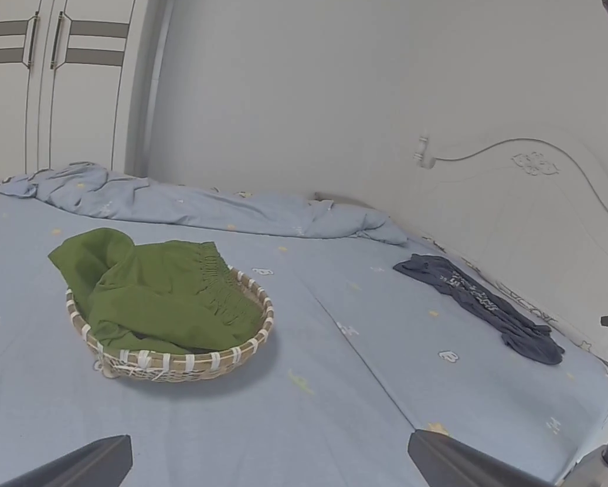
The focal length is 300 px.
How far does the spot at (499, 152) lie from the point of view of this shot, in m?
The camera is 1.305 m from the spot at (499, 152).
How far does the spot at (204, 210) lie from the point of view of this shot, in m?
The camera is 0.941 m from the spot at (204, 210).
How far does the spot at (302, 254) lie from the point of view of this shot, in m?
The camera is 0.907 m from the spot at (302, 254).
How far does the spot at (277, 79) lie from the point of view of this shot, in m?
The camera is 1.822 m from the spot at (277, 79).
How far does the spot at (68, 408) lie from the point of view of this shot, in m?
The camera is 0.237 m from the spot at (68, 408).
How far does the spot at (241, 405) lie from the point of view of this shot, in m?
The camera is 0.328 m from the spot at (241, 405).
